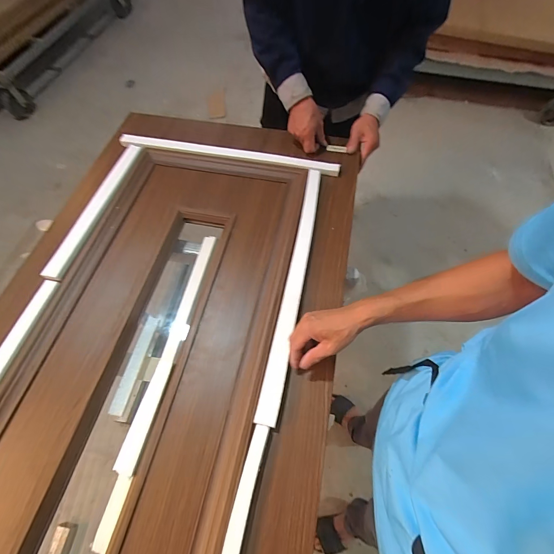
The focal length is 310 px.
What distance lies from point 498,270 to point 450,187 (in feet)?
5.901

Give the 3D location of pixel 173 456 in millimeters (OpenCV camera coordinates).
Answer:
(-164, 283, 485)

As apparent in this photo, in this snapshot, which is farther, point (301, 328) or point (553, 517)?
point (301, 328)

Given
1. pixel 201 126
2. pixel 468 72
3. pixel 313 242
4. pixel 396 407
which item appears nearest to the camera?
pixel 396 407

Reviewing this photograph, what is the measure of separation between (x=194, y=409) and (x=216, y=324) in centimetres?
15.3

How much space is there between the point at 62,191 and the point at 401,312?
2410 mm

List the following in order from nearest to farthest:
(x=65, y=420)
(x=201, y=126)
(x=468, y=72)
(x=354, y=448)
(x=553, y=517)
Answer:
(x=553, y=517) < (x=65, y=420) < (x=201, y=126) < (x=354, y=448) < (x=468, y=72)

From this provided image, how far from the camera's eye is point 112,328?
1.943 ft

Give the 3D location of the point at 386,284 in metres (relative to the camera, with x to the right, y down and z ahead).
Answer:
(0.584, 0.043, 1.644)

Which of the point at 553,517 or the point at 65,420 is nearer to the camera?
the point at 553,517

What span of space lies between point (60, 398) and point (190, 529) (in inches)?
12.07

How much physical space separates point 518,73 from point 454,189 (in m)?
0.850

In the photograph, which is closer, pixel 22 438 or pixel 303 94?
pixel 22 438

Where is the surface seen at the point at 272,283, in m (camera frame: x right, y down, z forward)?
(-0.010, 0.013, 0.648)

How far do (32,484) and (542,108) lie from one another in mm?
3054

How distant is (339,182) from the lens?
779 millimetres

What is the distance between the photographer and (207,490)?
18.12 inches

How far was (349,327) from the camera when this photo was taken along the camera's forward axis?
47.3 centimetres

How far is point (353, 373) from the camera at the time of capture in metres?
1.332

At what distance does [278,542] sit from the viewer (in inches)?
17.34

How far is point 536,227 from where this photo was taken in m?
0.342

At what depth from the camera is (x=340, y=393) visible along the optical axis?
1334 mm

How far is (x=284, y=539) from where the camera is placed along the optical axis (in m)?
0.442
